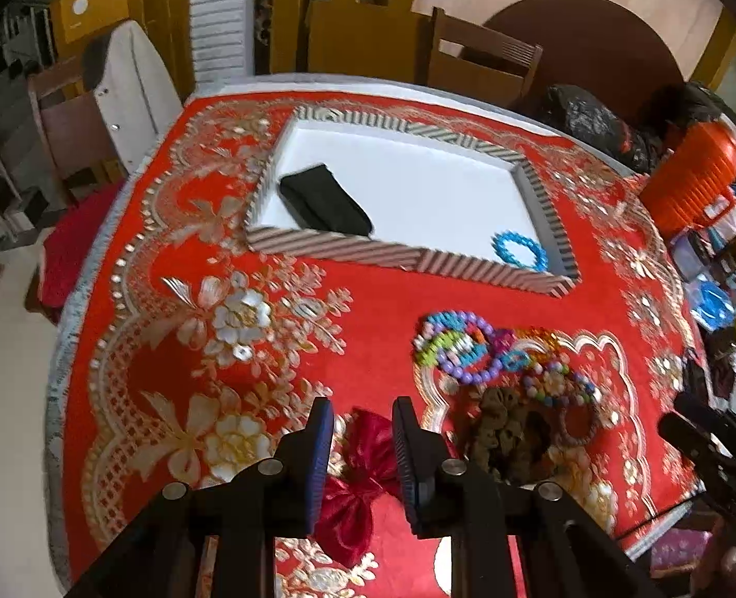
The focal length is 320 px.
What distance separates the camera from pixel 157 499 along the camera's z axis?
5.5 centimetres

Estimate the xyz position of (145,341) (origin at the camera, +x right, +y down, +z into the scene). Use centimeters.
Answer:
(-18.2, 3.1, 21.4)

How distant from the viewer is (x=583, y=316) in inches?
12.14

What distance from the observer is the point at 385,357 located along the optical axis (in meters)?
0.244

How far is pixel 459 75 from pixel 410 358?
957mm

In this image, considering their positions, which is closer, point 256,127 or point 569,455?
point 569,455

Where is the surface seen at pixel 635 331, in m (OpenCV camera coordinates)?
(0.363, 0.035, 0.319)

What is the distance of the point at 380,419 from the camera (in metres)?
0.206

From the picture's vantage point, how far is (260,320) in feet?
0.796

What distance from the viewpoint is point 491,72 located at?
781 mm

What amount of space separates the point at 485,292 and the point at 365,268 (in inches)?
4.65

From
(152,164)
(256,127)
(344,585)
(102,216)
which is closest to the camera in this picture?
(344,585)

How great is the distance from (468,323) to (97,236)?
398 millimetres

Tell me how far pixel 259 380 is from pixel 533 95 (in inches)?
44.58

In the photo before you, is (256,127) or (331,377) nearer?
(331,377)

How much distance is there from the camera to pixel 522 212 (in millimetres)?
375

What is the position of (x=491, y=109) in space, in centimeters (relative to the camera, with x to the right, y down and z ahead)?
(26.5, -41.6, 57.0)

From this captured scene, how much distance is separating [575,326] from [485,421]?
0.189m

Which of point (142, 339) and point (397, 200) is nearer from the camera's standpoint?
point (142, 339)

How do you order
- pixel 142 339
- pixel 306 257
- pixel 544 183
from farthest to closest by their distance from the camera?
1. pixel 544 183
2. pixel 306 257
3. pixel 142 339

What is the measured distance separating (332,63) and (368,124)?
0.687m

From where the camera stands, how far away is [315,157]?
35.7 centimetres

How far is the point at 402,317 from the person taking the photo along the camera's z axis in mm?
265
